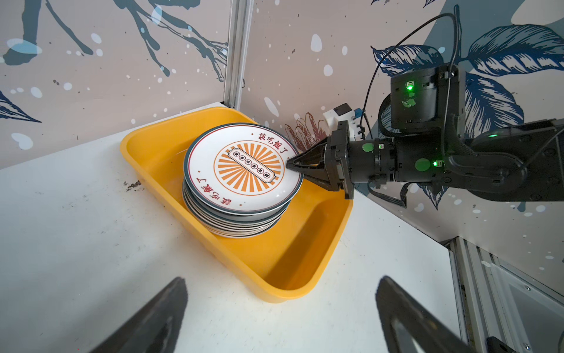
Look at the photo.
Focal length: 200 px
For the plate at (238,175) versus the yellow-orange plastic bin at (279,261) in the camera frame, the vertical direction is up.
Decreasing the gripper's distance from the plate at (238,175) requires a lateral move to the left.
